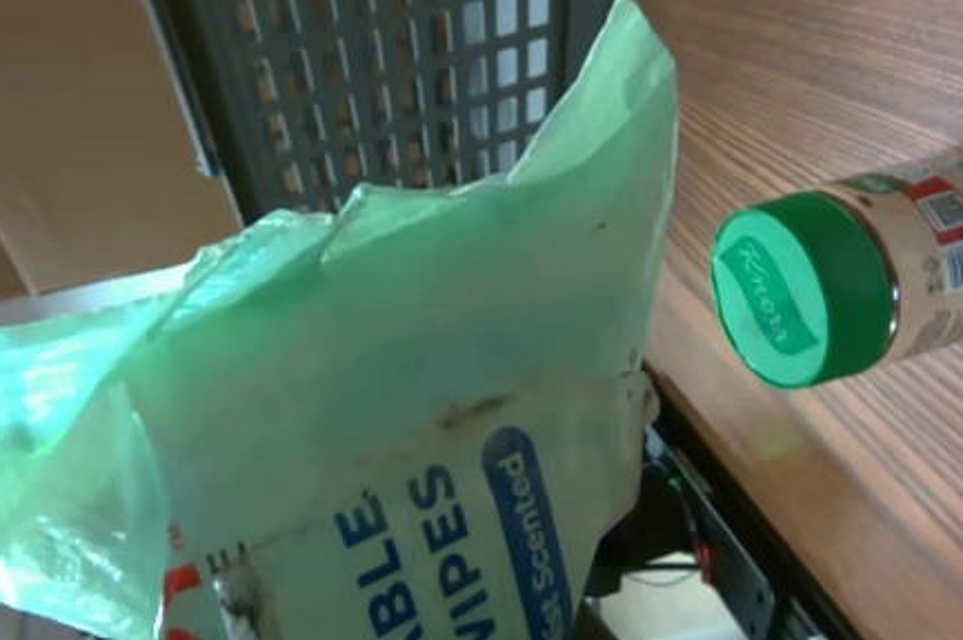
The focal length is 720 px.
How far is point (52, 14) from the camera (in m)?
0.78
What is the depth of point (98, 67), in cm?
82.6
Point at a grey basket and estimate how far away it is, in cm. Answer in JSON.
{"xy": [379, 45], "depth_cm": 43.6}
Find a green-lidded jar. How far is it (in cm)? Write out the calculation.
Position in the image: (884, 263)
Edges: (854, 178), (906, 355)
Size in pixels = sqrt((906 - 854)^2 + (355 - 178)^2) = 184 px
True size: about 6.0 cm
Distance from the camera = focal length * true size / size in pixels = 720 * 6.0 / 184 = 23.5 cm
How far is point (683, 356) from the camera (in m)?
0.50
